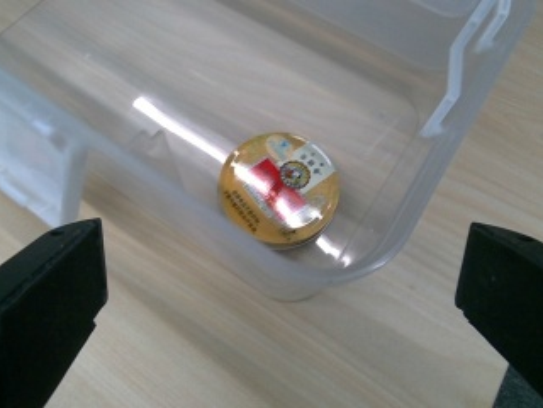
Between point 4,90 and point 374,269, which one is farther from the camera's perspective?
point 374,269

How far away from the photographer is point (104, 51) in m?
0.272

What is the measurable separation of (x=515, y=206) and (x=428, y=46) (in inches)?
5.34

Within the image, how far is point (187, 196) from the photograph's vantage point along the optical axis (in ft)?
0.772

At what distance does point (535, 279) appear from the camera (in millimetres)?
77

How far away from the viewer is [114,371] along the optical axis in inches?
7.68

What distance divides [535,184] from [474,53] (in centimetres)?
11.0

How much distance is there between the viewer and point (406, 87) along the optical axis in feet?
0.913

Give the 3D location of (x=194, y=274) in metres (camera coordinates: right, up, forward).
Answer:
(-0.046, -0.042, 0.218)

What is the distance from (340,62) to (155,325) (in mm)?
226

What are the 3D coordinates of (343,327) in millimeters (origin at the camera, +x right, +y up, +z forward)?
(41, -70, 214)

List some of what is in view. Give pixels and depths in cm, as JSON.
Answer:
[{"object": "round gold tin", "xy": [279, 189], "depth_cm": 21.4}]

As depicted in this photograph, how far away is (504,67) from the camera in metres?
0.292

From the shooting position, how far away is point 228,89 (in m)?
0.267

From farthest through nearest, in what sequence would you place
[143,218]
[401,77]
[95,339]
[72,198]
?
[401,77], [143,218], [95,339], [72,198]

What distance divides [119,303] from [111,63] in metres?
0.177

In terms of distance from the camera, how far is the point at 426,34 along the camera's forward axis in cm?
29.8

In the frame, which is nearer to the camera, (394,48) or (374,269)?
(374,269)
